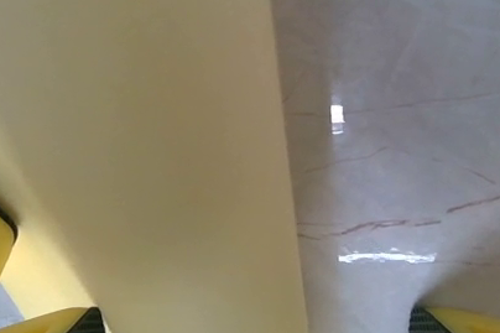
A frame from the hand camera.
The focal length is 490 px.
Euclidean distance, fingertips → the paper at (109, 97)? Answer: Approximately 5.2 cm.
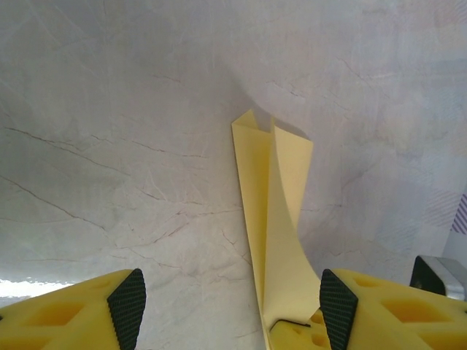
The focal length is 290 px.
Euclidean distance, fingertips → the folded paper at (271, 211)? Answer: Approximately 10.3 cm.
